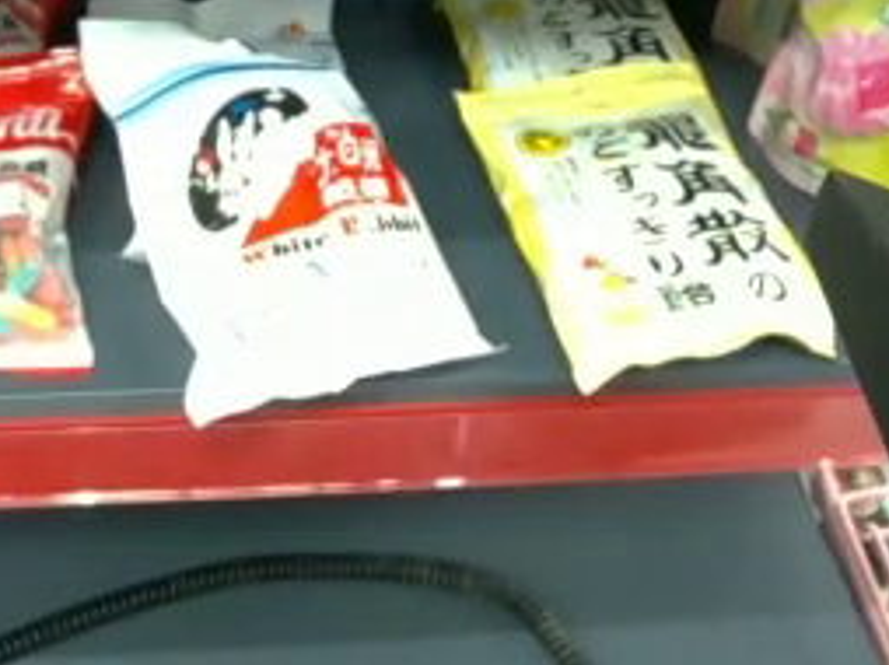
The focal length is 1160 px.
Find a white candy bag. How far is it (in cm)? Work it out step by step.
Position in the image: (309, 292)
Edges: (140, 229), (389, 156)
Span in the image = √((389 - 140)² + (229 - 156)²) = 259 px
Physical span ≈ 11.0 cm
Distance = focal length · physical span / span in the image = 1160 · 11.0 / 259 = 49.3 cm
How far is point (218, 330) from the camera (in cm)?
45.7
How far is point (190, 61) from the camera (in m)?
0.504
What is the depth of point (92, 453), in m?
0.455
